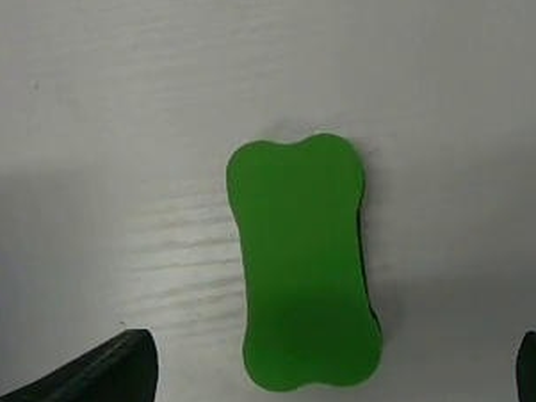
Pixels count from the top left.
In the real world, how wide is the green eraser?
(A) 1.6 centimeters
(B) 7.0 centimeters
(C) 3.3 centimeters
C
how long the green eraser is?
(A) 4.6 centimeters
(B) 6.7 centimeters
B
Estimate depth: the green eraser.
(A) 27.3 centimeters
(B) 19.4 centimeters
B
